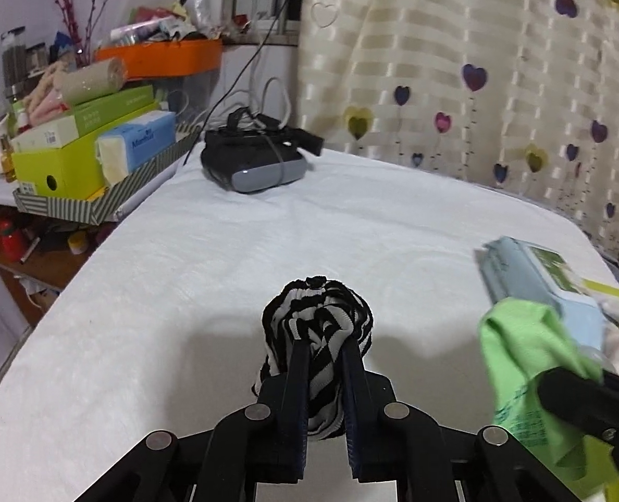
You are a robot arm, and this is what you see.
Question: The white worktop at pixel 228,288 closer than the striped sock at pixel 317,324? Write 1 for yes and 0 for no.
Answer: 0

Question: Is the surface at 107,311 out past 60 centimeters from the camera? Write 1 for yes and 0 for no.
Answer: 0

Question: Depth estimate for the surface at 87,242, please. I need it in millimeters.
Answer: 710

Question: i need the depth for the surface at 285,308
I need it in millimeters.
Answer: 139

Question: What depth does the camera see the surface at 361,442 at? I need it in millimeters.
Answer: 67

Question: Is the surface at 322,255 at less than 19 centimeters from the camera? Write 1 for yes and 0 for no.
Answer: 0

